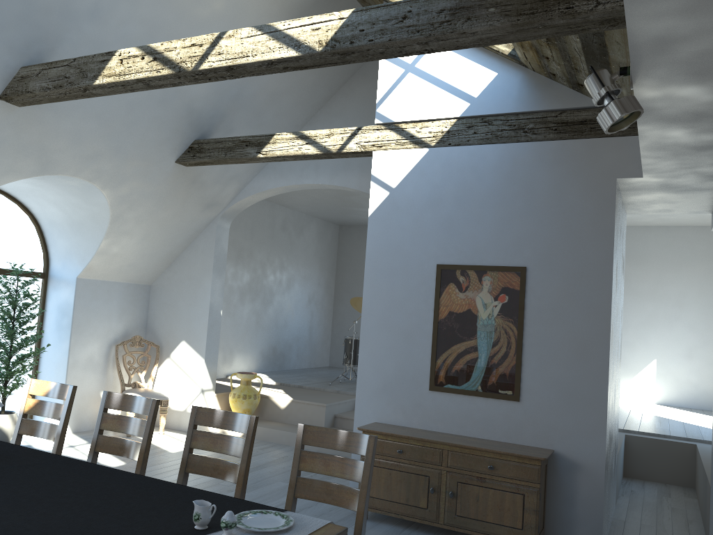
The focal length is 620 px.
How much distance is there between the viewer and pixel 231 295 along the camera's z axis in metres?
9.81

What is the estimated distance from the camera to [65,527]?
2319 millimetres

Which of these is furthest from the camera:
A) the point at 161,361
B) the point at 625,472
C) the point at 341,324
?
the point at 341,324

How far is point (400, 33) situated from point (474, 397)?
289cm

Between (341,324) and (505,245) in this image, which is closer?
(505,245)

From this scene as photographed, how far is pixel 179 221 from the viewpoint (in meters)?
7.51

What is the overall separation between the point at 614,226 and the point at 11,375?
601 centimetres

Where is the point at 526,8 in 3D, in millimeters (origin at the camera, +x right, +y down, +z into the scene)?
(834, -1272, 3036)

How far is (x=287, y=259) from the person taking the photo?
11234mm

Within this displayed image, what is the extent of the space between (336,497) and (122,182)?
14.6 feet

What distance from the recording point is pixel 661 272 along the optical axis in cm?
1022

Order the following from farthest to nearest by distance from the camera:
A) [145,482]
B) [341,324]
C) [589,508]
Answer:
[341,324] → [589,508] → [145,482]

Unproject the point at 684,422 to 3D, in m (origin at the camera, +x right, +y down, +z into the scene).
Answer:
(4.31, 2.04, 8.13)

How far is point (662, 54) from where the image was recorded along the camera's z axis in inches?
99.9

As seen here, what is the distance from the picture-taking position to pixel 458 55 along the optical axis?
528 centimetres

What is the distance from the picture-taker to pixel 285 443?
7412mm

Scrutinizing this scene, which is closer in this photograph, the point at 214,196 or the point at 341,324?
the point at 214,196

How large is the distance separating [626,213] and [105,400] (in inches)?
190

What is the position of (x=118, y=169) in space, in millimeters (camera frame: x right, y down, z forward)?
(-2394, -985, 6217)

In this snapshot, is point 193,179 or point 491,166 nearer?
point 491,166

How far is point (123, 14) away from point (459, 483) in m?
4.46

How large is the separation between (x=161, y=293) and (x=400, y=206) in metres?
4.15

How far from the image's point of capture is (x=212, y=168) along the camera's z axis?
707 cm
